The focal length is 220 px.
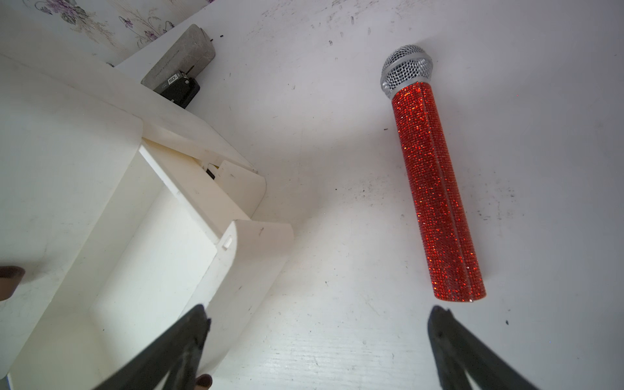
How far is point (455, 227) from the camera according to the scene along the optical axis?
183mm

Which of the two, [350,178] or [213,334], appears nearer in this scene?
[213,334]

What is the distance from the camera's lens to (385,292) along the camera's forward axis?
0.23 meters

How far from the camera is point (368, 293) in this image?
233 mm

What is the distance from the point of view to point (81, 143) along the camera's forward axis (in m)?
0.16

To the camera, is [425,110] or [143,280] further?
[143,280]

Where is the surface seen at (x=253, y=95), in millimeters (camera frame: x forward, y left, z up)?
(353, 98, 149)

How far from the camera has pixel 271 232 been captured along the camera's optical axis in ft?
0.55

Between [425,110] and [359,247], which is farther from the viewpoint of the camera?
[359,247]

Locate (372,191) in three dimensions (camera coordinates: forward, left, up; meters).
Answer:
(0.251, -0.067, 0.002)

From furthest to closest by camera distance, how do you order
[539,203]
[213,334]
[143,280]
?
[143,280], [539,203], [213,334]

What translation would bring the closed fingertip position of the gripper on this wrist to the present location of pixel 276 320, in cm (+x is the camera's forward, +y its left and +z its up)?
(17.3, 4.7, -9.4)

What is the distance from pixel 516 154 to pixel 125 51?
82.5cm

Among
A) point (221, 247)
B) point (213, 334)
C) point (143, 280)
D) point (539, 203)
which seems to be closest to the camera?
point (221, 247)

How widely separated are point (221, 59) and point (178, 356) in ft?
1.46

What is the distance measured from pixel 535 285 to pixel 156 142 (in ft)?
1.14

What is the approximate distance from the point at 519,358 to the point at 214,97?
1.619 feet

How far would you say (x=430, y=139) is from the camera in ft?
0.66

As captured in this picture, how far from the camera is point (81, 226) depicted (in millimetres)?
181

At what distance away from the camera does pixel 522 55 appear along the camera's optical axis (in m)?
0.22

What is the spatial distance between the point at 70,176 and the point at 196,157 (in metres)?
0.09

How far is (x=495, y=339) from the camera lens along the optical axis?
0.19 m

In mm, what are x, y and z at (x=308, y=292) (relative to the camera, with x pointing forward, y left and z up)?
(259, 7, -109)

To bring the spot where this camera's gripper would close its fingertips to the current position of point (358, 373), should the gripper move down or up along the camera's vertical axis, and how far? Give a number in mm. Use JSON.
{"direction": "down", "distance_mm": 120}

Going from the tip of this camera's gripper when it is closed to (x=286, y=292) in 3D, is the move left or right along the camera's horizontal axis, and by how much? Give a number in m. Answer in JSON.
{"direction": "left", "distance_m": 0.034}

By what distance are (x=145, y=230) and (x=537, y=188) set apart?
394 millimetres

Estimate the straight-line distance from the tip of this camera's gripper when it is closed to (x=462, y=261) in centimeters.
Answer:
14.6
